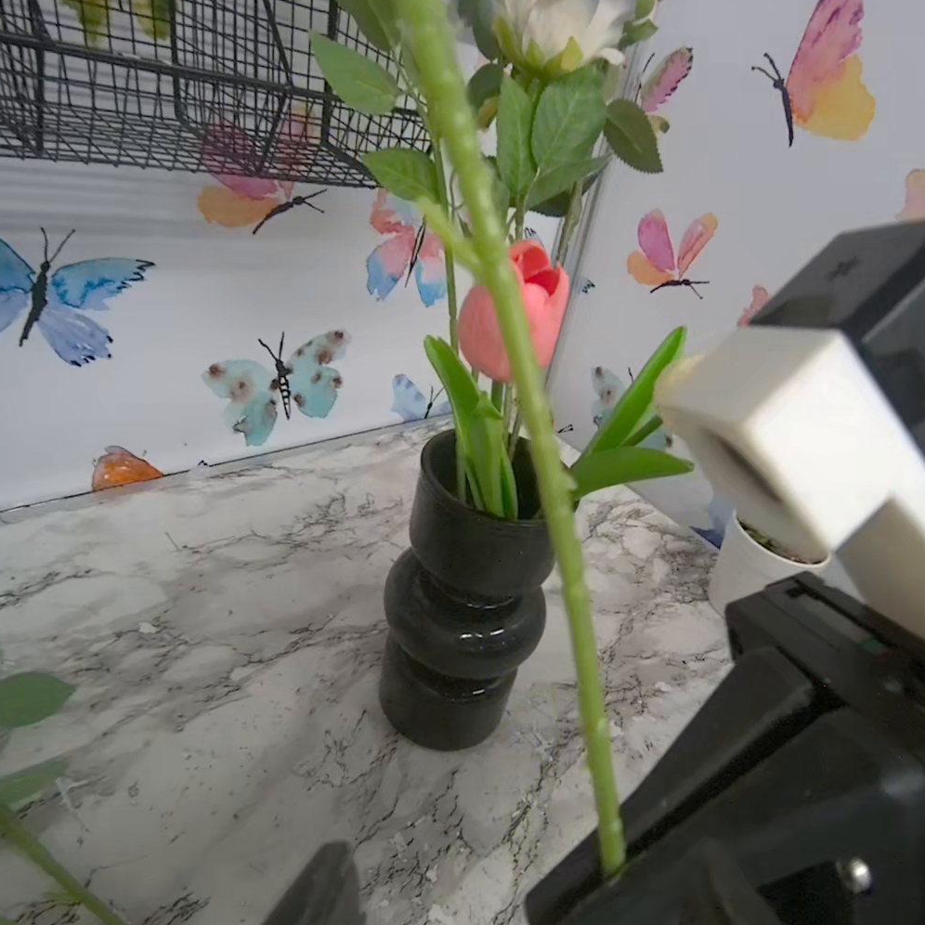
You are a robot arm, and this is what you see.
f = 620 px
forward end effector travel left to the pink tulip near 540,279	5.8 inches
jaw tips to the black vase near 466,584 forward along the gripper's axis	8.8 inches
pre-approach TCP alignment for the pink tulip near 540,279	0.4 inches right, 2.4 inches up
the black vase near 466,584 sideways distance from gripper	0.9 inches left
